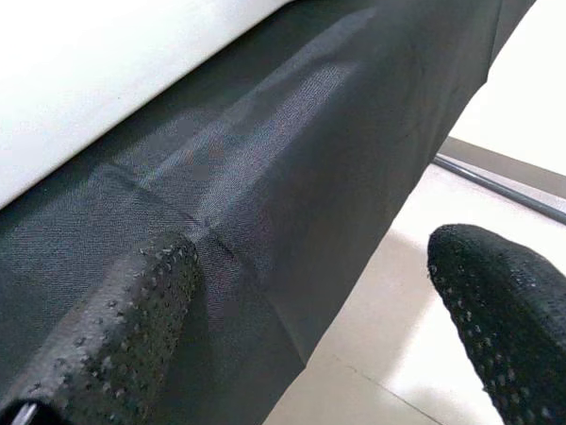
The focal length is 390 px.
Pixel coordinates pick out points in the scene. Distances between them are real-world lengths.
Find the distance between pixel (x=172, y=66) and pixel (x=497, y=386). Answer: ~14.0 centimeters
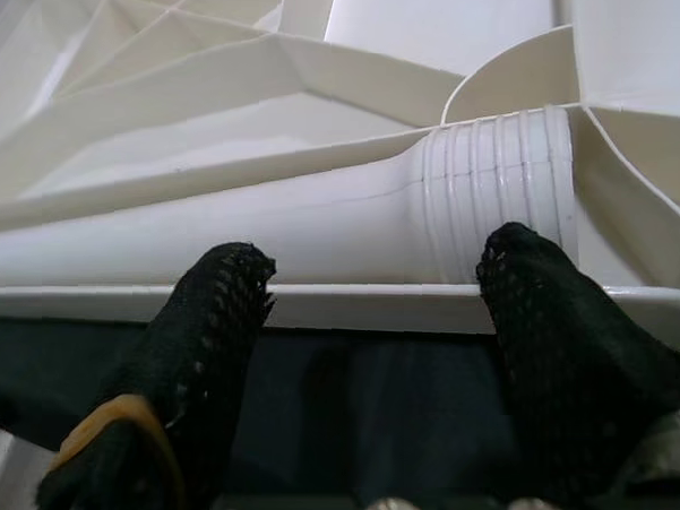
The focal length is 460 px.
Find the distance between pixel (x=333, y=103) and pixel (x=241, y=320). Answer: ~17.1 centimeters
